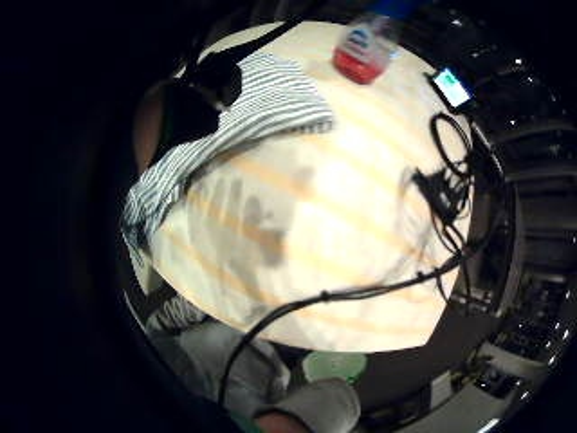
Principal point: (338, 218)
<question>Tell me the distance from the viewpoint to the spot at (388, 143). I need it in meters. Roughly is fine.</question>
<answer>approx. 0.20 m</answer>
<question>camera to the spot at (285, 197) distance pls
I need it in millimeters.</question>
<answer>approx. 161 mm</answer>
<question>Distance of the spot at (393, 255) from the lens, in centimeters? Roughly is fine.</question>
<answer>approx. 19 cm</answer>
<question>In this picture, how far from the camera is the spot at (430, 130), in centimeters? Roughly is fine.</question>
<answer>approx. 23 cm</answer>
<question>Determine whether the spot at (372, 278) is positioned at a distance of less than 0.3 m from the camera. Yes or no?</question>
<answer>yes</answer>
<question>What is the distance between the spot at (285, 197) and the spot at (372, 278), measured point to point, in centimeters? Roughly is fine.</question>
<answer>approx. 15 cm</answer>
